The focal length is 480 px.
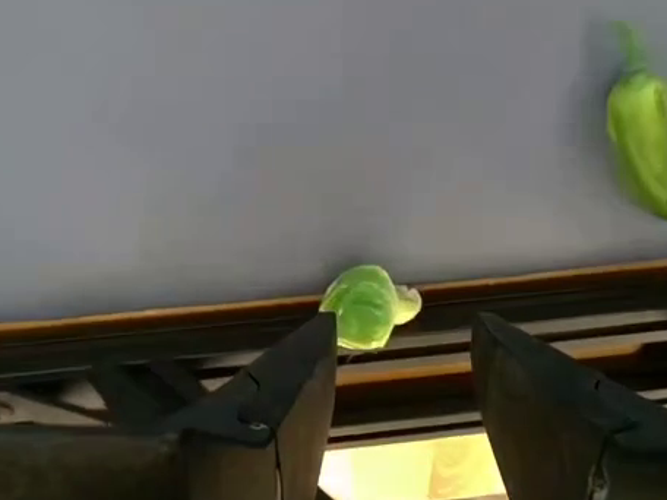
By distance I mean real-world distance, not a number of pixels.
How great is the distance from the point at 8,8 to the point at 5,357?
0.114 meters

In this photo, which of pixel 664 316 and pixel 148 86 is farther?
pixel 664 316

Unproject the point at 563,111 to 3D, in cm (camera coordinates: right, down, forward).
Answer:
(7.0, -4.2, 14.2)

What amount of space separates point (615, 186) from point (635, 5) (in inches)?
2.43

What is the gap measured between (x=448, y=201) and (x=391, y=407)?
0.094 meters

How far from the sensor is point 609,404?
6.3 cm

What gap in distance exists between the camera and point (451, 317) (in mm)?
173

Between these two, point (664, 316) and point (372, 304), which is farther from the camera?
point (664, 316)

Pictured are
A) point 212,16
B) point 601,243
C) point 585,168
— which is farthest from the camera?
point 601,243

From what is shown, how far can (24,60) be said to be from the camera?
11.5 centimetres

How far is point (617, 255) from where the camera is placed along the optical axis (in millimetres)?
186

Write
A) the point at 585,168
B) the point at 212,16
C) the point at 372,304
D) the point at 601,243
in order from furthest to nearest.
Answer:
the point at 601,243, the point at 585,168, the point at 372,304, the point at 212,16

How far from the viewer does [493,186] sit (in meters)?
0.157

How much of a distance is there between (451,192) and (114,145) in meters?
0.103

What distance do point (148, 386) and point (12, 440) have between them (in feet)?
0.443

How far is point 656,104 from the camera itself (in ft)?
0.406

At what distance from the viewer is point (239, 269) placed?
167mm

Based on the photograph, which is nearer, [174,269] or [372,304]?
[372,304]

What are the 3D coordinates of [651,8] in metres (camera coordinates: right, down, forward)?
(0.086, -0.065, 0.124)

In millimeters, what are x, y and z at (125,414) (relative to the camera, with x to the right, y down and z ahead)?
(-66, 52, 152)

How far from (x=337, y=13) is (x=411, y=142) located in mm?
43

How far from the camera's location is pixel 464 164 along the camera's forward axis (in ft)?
0.491

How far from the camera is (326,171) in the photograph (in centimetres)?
14.6
